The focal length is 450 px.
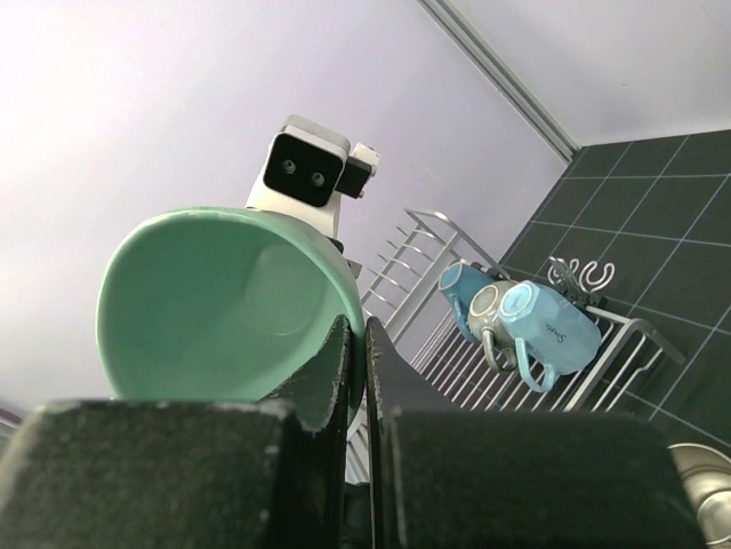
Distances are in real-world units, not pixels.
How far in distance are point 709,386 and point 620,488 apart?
1.824 feet

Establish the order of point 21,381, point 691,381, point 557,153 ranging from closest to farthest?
1. point 691,381
2. point 21,381
3. point 557,153

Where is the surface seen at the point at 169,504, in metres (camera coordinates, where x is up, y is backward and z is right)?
(-0.015, -0.030, -0.013)

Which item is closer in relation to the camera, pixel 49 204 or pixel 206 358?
pixel 206 358

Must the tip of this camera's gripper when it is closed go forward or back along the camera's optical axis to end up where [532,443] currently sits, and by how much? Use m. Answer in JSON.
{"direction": "back", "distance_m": 0.117}

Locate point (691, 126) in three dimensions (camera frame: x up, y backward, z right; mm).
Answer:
(230, -689, 505)

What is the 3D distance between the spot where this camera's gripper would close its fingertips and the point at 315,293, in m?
0.046

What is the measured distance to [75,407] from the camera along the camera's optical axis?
0.034 m

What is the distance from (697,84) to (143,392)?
2.554ft

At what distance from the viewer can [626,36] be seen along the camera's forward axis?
0.632 metres

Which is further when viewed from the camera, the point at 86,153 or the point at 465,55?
the point at 465,55

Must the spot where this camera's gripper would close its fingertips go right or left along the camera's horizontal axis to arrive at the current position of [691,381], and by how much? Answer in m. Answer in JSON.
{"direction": "right", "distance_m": 0.352}

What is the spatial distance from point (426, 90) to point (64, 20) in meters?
0.595

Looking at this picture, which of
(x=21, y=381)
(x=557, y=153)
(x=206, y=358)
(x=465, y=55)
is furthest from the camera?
(x=557, y=153)

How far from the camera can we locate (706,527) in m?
0.391

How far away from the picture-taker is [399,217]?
2.869 ft

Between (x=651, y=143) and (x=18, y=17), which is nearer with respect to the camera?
(x=18, y=17)

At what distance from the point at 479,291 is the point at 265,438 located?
2.243 feet

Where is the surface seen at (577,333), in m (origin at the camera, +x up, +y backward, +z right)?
(-0.070, -0.525, 0.248)

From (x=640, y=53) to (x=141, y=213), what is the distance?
2.659 ft

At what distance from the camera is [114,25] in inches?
26.93

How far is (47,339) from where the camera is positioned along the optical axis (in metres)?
0.737

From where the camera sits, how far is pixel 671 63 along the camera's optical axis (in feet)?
2.039

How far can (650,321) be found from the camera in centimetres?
55.5

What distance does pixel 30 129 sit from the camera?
2.226 feet

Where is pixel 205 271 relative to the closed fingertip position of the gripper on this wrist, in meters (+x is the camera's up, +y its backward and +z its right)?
(0.019, -0.024, -0.060)

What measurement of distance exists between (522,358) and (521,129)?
1.867 feet
